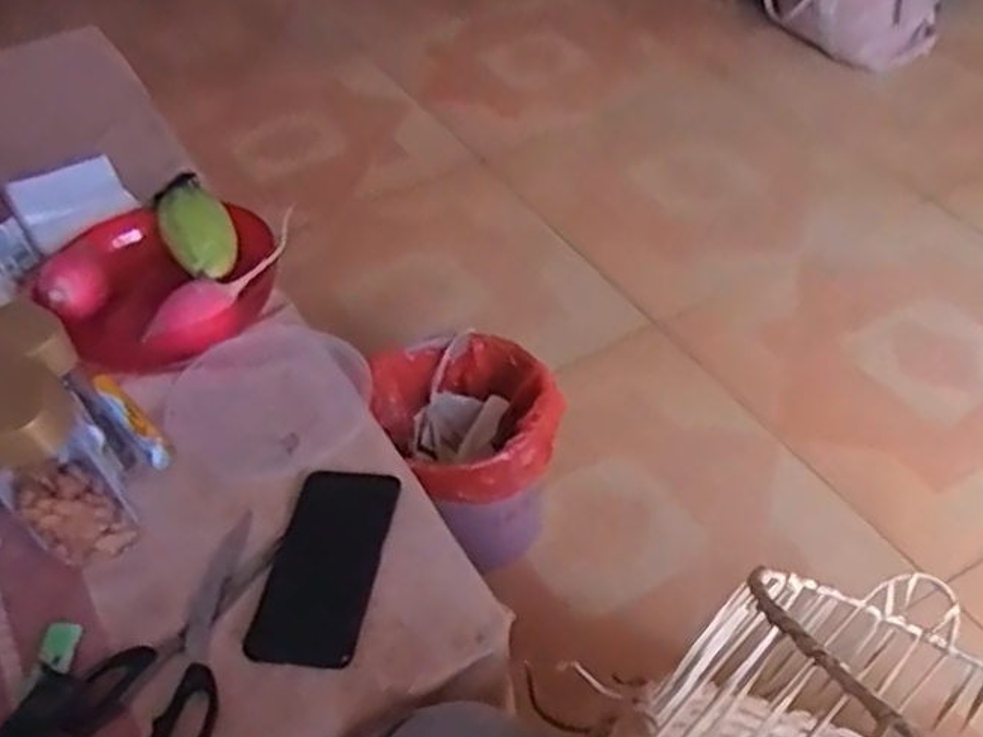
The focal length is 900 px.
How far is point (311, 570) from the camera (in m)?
0.652
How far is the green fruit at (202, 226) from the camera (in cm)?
86.4
